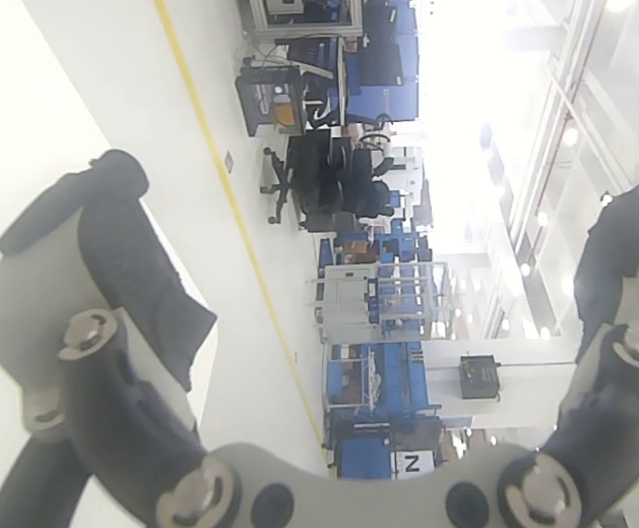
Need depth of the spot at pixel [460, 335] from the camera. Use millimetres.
7052 mm or so.

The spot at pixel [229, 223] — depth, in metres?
It's about 3.065 m away.

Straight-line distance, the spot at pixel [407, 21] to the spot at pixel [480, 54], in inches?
127.1 in or so.

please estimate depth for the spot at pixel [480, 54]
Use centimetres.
The camera is 579.3 cm from the spot at pixel [480, 54].

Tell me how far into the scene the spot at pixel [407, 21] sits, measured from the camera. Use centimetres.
321.7 cm from the camera.

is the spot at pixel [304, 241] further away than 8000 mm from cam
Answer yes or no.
no

